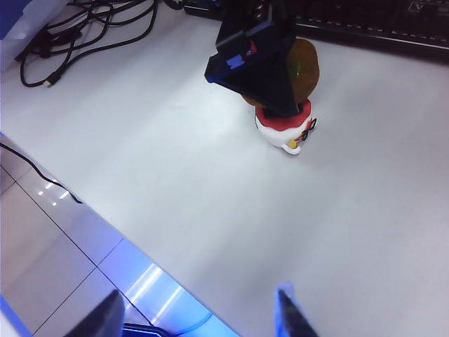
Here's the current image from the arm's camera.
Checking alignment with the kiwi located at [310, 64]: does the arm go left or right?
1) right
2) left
1
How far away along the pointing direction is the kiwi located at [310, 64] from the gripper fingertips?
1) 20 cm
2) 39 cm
1
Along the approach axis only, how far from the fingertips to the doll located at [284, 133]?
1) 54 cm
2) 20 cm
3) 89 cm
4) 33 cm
2
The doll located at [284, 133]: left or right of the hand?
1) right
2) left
1
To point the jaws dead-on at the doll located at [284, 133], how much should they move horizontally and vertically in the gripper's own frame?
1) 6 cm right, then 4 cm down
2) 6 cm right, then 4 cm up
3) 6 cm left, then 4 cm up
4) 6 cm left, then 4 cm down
1
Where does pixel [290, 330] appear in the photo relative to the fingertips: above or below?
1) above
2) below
2
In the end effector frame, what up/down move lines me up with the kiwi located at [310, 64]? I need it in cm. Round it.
2 cm up
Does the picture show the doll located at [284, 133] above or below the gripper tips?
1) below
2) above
2
